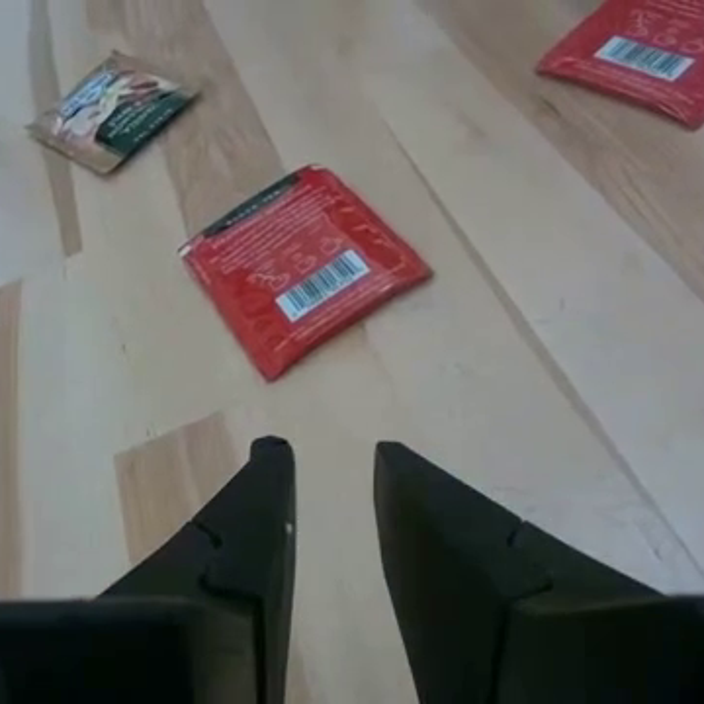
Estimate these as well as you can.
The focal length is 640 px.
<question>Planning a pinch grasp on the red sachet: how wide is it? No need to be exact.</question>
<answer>0.06 m</answer>
